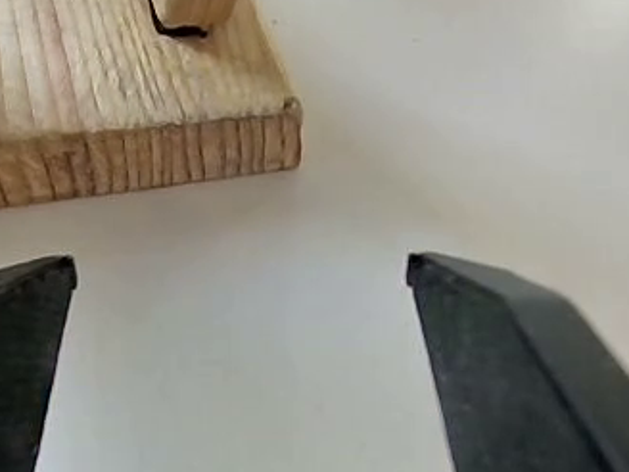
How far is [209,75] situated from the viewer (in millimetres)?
150

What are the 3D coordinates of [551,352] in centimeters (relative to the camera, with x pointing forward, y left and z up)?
(6.6, -2.5, -1.3)

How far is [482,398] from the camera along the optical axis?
7.7 centimetres

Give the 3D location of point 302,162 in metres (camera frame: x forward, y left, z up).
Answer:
(0.163, 0.004, 0.021)

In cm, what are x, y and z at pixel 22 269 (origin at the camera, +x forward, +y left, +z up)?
(8.6, 4.5, -0.5)

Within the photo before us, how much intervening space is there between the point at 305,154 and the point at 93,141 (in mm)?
58

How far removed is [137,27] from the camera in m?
0.155

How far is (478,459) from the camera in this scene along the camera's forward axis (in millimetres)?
78

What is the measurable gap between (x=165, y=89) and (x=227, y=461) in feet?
0.294

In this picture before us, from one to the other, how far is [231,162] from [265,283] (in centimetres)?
3.6

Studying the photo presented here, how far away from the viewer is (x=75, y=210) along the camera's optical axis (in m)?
0.142

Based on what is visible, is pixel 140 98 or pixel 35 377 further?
pixel 140 98

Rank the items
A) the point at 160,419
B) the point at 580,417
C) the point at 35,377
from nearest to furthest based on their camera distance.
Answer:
the point at 580,417 → the point at 35,377 → the point at 160,419

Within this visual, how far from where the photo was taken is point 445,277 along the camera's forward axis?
9.0cm

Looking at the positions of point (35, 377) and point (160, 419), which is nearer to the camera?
point (35, 377)

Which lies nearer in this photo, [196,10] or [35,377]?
[35,377]

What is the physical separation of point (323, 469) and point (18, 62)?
0.120m

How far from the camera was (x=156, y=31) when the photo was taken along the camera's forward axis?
0.511 feet

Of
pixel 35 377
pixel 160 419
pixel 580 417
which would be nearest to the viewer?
pixel 580 417

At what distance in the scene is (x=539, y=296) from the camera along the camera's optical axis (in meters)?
0.075

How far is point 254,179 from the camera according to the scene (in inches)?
6.17
